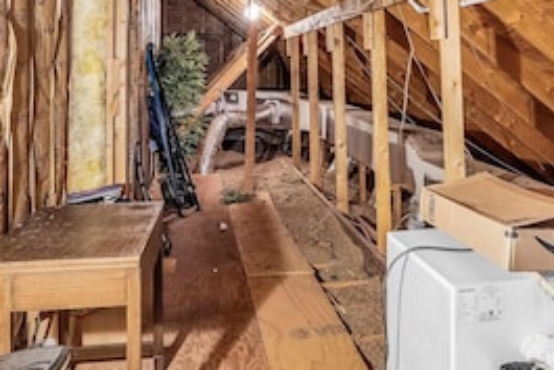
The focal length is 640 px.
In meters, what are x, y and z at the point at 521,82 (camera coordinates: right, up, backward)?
(1.26, 0.52, -3.11)

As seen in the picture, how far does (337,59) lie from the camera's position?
481 cm

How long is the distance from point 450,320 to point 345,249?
3066 millimetres

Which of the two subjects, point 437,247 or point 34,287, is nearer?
point 437,247

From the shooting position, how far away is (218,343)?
3076mm

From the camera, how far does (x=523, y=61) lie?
9.78ft

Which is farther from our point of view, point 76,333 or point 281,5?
point 281,5

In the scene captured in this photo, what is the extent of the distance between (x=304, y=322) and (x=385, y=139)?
1.09m

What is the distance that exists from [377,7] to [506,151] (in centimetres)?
207

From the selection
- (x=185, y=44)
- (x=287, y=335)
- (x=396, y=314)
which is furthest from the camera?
(x=185, y=44)

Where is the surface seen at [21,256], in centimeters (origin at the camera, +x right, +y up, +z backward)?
(-74, -19, -214)

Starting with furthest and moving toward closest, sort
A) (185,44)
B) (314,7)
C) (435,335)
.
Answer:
1. (185,44)
2. (314,7)
3. (435,335)

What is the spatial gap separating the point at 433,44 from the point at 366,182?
9.31 ft

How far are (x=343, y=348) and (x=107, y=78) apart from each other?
1949 millimetres

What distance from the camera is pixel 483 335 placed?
1394mm

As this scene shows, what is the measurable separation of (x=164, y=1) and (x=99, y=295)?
9.78 m

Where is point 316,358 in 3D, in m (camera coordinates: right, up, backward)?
(0.19, -0.72, -2.87)

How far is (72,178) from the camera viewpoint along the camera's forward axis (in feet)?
12.4

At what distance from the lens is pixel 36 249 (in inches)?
87.0

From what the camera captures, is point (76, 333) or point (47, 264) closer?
point (47, 264)

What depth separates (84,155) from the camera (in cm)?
375

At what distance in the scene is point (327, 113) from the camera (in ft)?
23.8

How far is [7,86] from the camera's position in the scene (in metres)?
2.47
